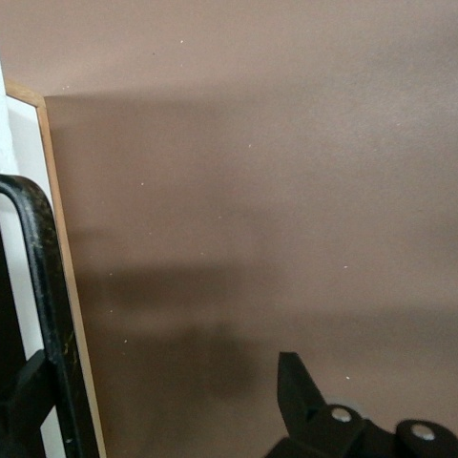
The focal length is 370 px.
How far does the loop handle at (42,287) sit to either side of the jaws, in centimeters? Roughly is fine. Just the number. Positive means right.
-4
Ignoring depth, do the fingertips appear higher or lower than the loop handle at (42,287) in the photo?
lower
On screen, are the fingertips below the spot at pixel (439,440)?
no
